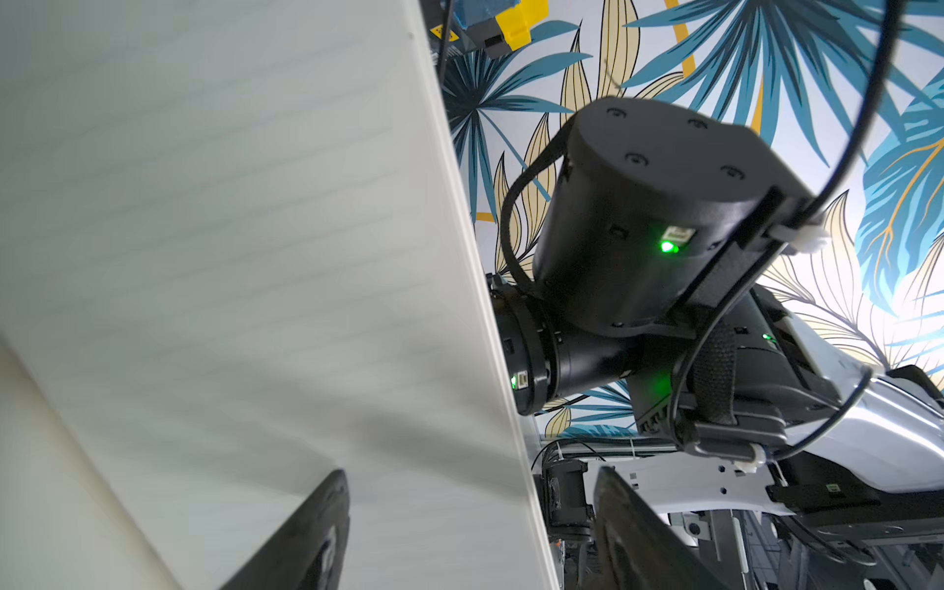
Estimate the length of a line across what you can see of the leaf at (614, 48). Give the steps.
Physical span ≈ 5.6 cm
Edges: (599, 47), (638, 50)
Span in pixels = sqrt((638 - 599)^2 + (50 - 47)^2) = 39 px
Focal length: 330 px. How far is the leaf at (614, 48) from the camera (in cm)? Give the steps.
Depth = focal length * physical span / span in pixels = 330 * 5.6 / 39 = 47.4 cm
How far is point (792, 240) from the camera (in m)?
0.10
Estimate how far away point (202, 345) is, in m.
0.08
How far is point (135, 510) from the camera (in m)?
0.10
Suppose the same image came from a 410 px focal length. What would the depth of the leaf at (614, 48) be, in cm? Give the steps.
Depth = focal length * physical span / span in pixels = 410 * 5.6 / 39 = 58.9 cm
